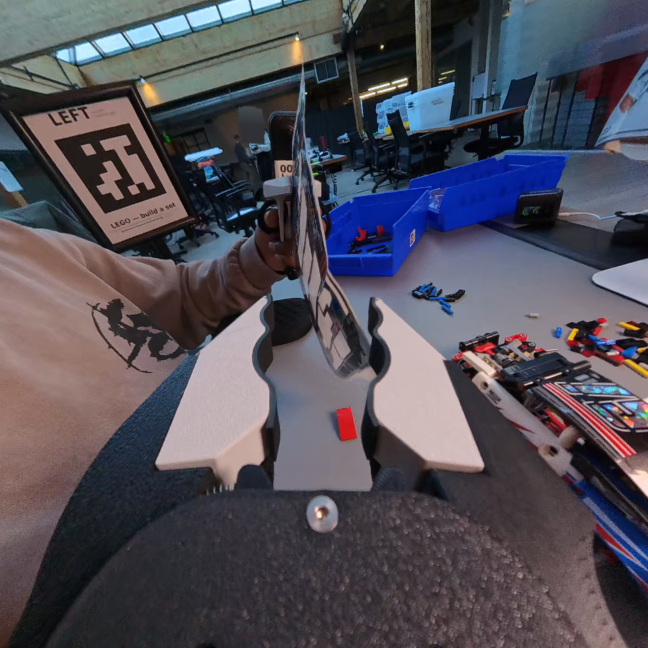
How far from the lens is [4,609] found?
0.153 m

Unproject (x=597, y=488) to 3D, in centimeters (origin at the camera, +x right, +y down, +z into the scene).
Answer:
(15.7, 9.4, 15.6)

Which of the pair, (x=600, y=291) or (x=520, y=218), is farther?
(x=520, y=218)

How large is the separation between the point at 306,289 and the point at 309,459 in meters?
0.177

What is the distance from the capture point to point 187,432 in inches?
2.66

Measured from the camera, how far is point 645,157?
0.323 meters

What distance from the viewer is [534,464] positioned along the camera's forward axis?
6.2 centimetres

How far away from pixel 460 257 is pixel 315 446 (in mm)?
464

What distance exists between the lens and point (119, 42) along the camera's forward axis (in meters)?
4.989

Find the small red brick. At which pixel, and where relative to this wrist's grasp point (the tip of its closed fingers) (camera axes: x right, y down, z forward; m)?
(345, 422), offset (0.022, 0.117, 0.129)

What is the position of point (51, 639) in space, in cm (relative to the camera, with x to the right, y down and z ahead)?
(-3.9, 4.5, 3.9)

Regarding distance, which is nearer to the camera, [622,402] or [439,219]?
[622,402]

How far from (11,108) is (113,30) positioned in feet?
17.853

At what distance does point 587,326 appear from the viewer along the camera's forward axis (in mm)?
317

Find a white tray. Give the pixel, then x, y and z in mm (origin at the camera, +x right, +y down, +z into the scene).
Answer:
(624,280), at (405, -59, 367)

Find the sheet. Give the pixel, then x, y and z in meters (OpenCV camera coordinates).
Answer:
(308, 245), at (-0.010, -0.049, 0.171)

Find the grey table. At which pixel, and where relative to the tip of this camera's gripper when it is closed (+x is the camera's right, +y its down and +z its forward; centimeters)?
[491,280], offset (27.6, -5.7, 29.7)

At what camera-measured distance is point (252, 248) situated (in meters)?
0.380

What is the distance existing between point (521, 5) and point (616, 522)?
6.710 metres

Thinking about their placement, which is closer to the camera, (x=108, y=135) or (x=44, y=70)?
(x=108, y=135)

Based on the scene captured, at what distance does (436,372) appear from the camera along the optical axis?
3.41 inches
